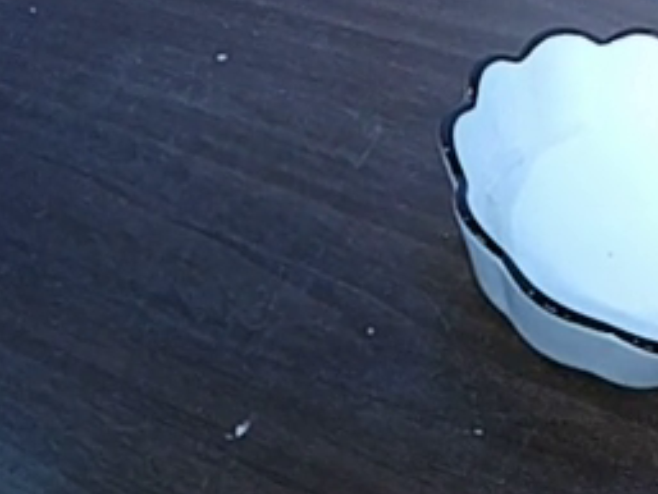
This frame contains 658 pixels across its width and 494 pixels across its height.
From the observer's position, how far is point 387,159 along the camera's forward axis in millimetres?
332

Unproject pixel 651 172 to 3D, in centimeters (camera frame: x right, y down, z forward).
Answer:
(12.0, -2.8, 30.9)

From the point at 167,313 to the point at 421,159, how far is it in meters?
0.11

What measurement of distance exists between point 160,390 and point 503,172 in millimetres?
138

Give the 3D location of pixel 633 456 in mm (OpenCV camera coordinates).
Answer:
(95, 64, 252)

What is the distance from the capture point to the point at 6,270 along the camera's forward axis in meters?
0.30

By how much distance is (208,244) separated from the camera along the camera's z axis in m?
0.31

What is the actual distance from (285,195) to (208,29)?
0.11m

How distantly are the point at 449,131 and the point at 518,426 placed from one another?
95 mm

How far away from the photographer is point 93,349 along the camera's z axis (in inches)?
11.10

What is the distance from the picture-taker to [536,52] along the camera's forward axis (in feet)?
0.99

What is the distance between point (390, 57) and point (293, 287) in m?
0.13

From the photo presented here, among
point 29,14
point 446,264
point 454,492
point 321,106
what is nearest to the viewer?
point 454,492

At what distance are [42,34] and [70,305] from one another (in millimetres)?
166

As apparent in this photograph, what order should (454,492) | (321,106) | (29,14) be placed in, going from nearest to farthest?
(454,492)
(321,106)
(29,14)

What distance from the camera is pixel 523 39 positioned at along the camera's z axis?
0.38 meters

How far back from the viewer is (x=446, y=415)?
0.26 meters

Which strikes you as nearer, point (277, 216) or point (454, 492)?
point (454, 492)

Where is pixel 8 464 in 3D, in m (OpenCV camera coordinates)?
(-0.101, 0.069, 0.256)

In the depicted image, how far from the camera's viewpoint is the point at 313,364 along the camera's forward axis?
276mm

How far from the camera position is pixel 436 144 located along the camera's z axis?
336 mm

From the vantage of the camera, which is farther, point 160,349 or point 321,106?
point 321,106
